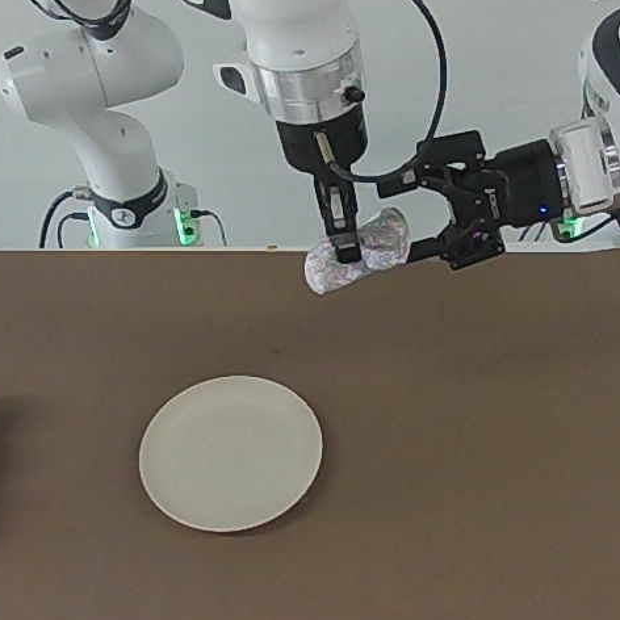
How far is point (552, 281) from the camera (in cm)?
121.6
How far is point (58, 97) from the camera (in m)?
1.089
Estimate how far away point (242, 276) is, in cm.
121.3
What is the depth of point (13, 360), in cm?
111.0
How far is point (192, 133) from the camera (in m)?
1.792
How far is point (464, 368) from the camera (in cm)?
111.5
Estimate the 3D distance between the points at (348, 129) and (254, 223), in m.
1.404
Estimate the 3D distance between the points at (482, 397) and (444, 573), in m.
0.262
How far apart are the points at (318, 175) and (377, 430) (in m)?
0.436
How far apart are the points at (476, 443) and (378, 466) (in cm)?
13.2
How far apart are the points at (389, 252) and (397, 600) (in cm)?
39.7
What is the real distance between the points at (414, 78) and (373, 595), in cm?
120.6
